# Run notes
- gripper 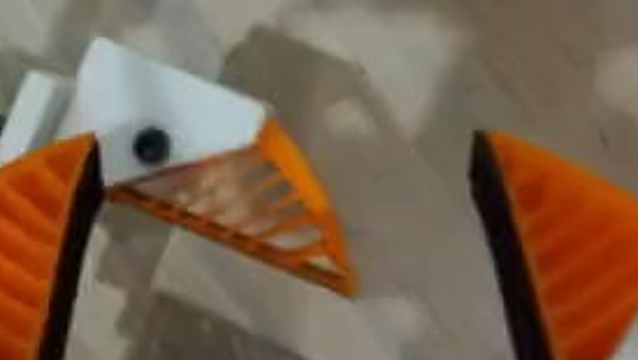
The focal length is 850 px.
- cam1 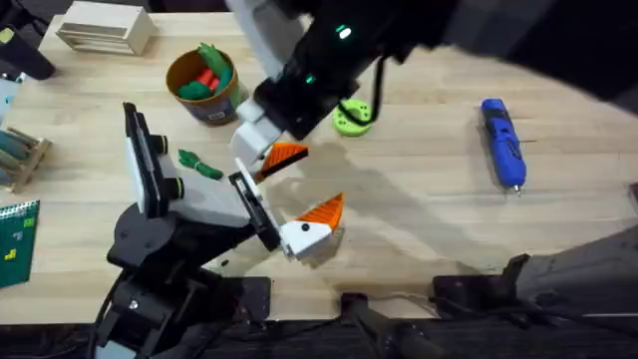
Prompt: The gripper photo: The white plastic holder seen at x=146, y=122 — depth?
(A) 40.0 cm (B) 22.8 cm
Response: B

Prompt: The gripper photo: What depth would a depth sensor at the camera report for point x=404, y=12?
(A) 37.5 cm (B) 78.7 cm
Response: A

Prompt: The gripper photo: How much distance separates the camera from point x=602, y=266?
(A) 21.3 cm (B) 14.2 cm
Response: B

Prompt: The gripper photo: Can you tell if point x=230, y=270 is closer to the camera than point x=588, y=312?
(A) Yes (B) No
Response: B

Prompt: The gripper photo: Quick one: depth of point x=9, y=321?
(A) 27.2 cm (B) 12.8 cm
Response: B

